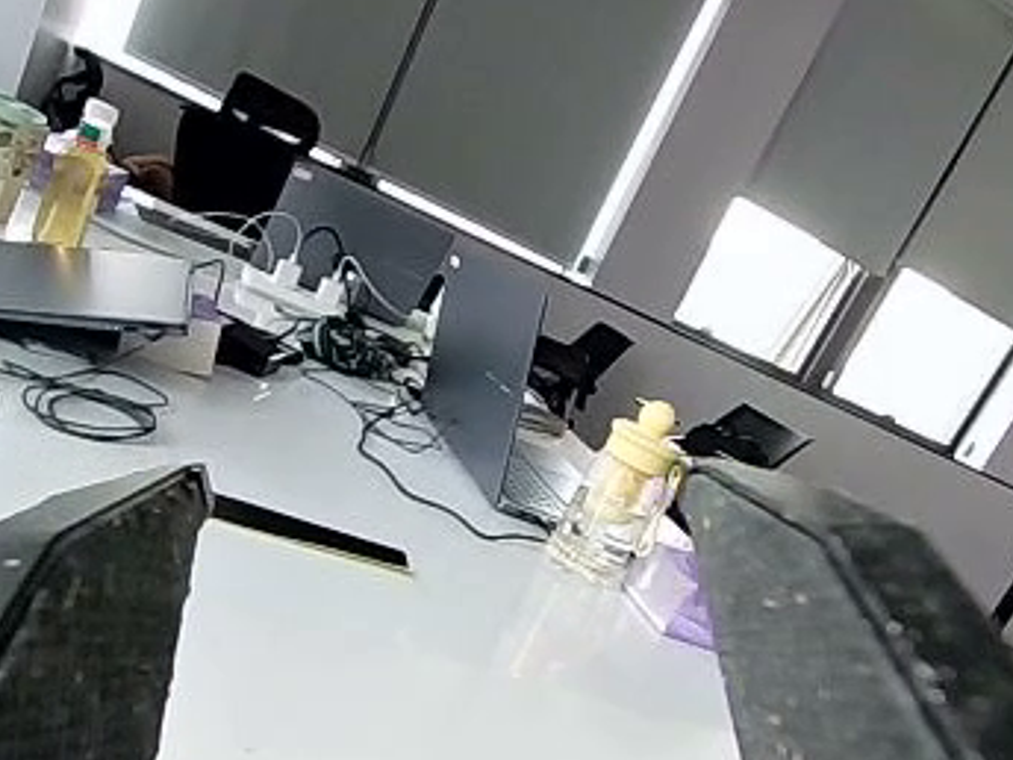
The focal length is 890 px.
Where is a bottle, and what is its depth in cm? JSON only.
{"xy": [611, 519], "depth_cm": 84.8}
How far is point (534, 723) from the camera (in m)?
0.570
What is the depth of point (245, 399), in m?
0.923
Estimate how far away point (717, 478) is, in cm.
9.1
